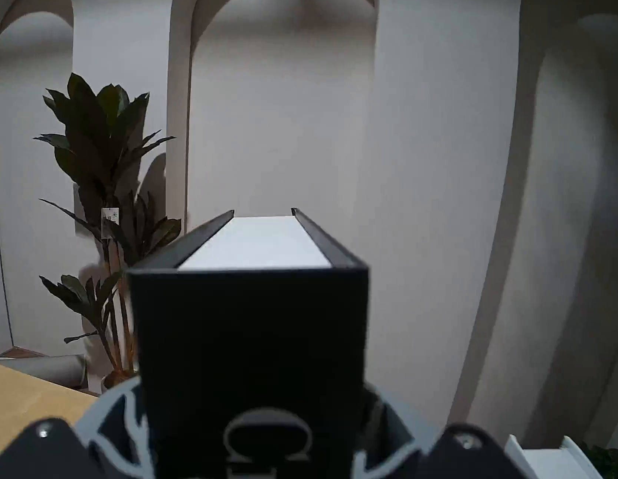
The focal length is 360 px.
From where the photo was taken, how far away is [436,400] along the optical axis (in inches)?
57.89

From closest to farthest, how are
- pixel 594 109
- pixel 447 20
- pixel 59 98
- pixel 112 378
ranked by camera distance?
1. pixel 59 98
2. pixel 447 20
3. pixel 594 109
4. pixel 112 378

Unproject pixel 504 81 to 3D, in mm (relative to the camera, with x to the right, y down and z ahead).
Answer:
(680, -543, 1245)

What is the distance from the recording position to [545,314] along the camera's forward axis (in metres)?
1.541

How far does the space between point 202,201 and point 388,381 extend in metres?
1.143

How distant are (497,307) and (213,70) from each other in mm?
1598

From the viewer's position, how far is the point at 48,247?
1.794 meters

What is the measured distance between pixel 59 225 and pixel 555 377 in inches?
101.73

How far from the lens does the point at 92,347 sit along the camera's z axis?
5.458 ft

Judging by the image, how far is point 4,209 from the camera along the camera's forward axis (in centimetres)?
180.2

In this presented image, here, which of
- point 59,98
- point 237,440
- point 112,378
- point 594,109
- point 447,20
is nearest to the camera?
point 237,440

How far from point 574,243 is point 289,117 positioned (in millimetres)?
1295

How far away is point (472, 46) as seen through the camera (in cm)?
123.8

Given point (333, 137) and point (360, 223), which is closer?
point (360, 223)

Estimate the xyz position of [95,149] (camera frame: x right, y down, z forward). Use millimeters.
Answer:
(-752, -334, 1193)

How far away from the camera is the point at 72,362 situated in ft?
5.380

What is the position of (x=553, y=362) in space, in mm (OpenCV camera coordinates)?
(1110, 534, 1567)

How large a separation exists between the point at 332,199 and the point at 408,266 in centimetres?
42.7

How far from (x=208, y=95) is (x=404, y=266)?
3.631 feet

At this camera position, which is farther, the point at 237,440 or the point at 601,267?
the point at 601,267

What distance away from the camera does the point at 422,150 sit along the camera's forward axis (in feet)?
4.329

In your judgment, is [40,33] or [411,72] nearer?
[411,72]

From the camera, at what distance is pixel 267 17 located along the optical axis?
1.484 m
